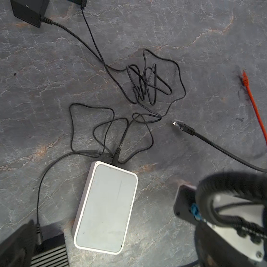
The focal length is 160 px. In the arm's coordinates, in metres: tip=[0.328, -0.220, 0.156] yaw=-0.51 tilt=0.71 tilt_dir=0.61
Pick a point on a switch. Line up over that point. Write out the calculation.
Switch: pixel (106, 209)
Spot straight below the gripper: (72, 198)
Error right in the image ≈ 0.042 m
Error up in the image ≈ -0.013 m
Image right, in the arm's axes = (cos(yaw), sin(yaw)) = (cos(-0.51), sin(-0.51)) = (0.873, -0.488)
Image up, in the arm's axes = (-sin(yaw), cos(yaw)) = (0.488, 0.873)
Move = error right * image right + error up * image up = 0.042 * (0.873, -0.488) + (-0.013) * (0.488, 0.873) = (0.030, -0.032) m
Goal = tip + move = (0.328, -0.220) + (0.030, -0.032) = (0.358, -0.252) m
Distance to move = sqrt(0.030^2 + (-0.032)^2) = 0.044 m
Already lined up (within 0.02 m)? 0.044 >= 0.02, so no
